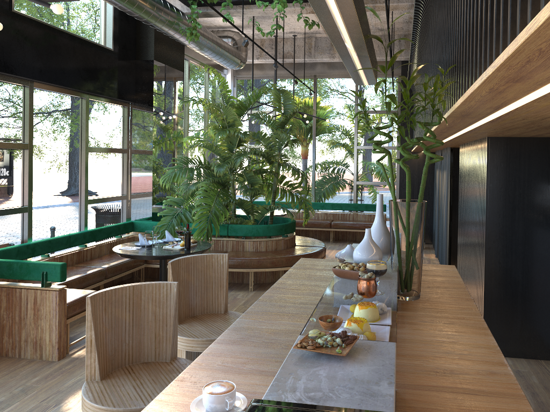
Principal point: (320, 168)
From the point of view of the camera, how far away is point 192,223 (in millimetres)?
6994

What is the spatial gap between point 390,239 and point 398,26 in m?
7.53

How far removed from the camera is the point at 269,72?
1117 centimetres

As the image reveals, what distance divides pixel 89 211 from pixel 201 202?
1.47 metres

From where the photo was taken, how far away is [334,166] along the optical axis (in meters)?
11.0

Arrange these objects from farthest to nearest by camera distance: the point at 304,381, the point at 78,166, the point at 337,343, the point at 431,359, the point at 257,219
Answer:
the point at 257,219 > the point at 78,166 > the point at 431,359 > the point at 337,343 > the point at 304,381

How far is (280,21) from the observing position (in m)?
9.11

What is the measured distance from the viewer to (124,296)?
2437 mm

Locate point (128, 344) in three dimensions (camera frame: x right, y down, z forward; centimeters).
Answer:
(-98, 90, 243)

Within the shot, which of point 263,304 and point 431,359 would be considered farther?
point 263,304

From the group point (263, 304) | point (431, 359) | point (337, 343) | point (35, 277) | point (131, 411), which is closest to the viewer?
point (337, 343)

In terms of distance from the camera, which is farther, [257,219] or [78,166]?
[257,219]

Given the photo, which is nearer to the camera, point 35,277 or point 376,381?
point 376,381

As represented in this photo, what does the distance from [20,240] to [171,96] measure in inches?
129

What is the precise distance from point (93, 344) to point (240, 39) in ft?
26.0

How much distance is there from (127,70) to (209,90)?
327 centimetres

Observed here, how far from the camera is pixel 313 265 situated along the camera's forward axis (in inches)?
130

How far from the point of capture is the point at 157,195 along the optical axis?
7.37m

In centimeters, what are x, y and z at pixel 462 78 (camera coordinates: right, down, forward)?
(67, -42, 225)

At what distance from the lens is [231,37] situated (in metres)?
9.41

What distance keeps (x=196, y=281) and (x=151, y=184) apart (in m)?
4.34

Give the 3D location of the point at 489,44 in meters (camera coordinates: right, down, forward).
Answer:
(0.55, -0.40, 1.55)

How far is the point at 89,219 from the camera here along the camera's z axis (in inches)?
254
